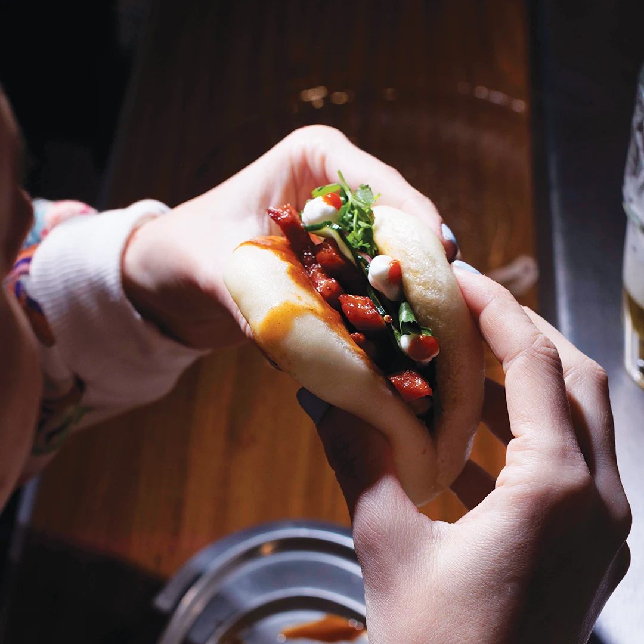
depth from camera for the bao bun
Measure in cm. A rough figure will do.
roughly 28 centimeters
